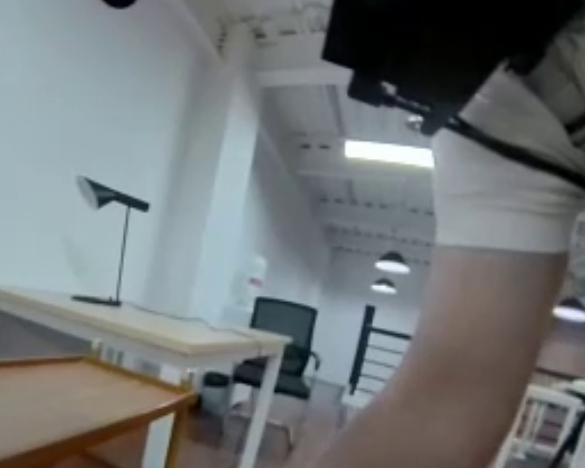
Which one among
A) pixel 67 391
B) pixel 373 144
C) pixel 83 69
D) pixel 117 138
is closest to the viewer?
pixel 67 391

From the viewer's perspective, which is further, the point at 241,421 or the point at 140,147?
the point at 241,421

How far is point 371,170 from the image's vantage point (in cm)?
421.8

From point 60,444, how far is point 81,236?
1.402 m

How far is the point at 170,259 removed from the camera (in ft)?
6.721

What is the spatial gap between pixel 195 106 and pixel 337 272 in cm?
364.3

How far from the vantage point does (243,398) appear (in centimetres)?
259.4

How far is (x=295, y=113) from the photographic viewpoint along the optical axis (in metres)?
3.708

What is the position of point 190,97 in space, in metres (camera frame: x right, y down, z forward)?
(-0.606, -0.918, 2.225)

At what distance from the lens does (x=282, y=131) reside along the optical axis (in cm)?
391.7

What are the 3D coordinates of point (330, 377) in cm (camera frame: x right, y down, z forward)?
(64.0, 206.3, 492.9)

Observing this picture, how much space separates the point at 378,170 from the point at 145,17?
3.020m

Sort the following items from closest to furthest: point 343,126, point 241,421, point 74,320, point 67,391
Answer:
point 67,391 < point 74,320 < point 241,421 < point 343,126

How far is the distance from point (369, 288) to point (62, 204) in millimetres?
4621

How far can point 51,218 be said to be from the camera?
122.5cm

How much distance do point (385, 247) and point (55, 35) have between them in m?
4.930

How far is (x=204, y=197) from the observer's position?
6.994ft

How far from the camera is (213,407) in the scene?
7.094ft

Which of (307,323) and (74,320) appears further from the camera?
(307,323)

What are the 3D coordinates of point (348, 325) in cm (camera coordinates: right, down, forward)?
(86.4, 130.9, 516.3)

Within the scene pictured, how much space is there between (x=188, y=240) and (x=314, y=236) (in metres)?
3.428

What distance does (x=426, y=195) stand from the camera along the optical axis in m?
4.746

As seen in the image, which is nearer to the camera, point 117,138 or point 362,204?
point 117,138
